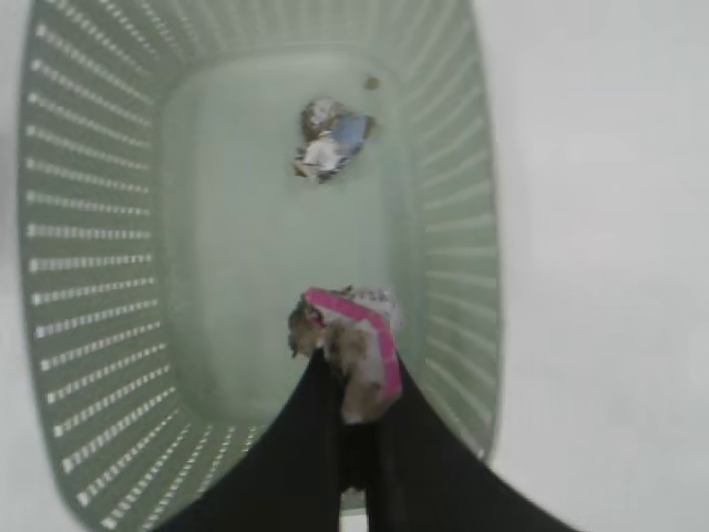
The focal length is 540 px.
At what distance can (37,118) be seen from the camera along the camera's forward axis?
0.186 metres

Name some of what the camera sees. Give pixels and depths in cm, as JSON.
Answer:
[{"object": "basket floor", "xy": [245, 278], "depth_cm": 26.6}]

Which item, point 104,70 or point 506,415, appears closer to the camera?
point 104,70

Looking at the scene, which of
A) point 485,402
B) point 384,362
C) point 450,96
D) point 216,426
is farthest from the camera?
point 216,426

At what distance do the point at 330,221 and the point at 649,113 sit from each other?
0.539 feet

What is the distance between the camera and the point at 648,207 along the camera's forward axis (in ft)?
0.877

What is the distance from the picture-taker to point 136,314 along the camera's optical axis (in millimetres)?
242

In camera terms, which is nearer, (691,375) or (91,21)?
(91,21)

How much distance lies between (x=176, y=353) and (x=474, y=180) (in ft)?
0.536

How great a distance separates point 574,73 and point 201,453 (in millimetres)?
248

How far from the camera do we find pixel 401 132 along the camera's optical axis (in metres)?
0.265

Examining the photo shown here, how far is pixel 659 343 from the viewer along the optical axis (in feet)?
0.876

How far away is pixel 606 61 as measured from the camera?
268 mm

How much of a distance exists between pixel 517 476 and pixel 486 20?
223 mm

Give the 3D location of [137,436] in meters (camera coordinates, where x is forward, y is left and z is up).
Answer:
(0.223, 0.089, -0.078)

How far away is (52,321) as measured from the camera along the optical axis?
0.620ft

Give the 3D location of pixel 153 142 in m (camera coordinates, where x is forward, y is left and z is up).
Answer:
(0.261, 0.097, 0.049)

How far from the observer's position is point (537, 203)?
26.8 centimetres
